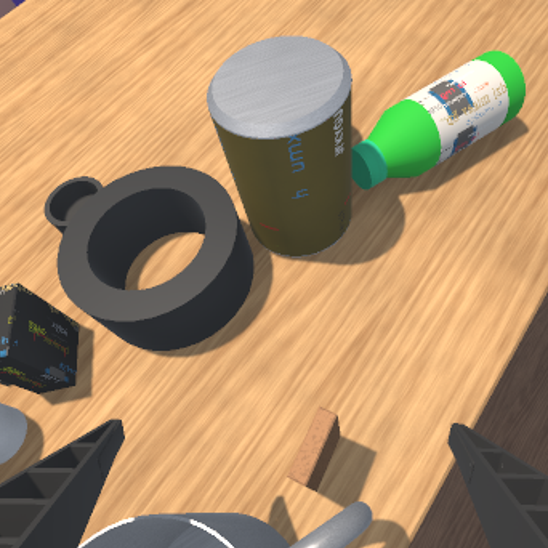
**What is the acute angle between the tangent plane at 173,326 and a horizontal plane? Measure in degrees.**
90

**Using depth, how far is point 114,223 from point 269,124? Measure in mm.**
141

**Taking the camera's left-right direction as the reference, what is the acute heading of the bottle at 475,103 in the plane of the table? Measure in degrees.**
31

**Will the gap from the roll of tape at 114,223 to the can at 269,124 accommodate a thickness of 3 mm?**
yes

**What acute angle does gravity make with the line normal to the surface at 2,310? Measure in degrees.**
0

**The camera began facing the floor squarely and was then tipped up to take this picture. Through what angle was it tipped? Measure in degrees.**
32

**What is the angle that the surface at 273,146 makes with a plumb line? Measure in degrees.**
0

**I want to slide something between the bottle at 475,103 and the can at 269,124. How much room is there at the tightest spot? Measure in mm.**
7

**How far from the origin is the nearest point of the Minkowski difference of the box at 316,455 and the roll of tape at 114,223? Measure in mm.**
93

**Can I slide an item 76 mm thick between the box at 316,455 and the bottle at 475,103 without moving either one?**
yes

